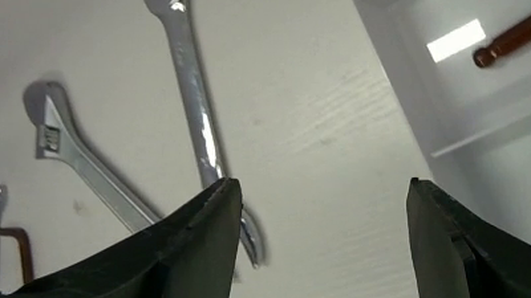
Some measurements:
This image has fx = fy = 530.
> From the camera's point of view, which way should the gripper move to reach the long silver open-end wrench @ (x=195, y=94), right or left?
Left.
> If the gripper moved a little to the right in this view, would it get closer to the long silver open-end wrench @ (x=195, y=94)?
No.
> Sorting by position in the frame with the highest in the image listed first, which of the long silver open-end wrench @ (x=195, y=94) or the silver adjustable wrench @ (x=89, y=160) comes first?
The long silver open-end wrench.
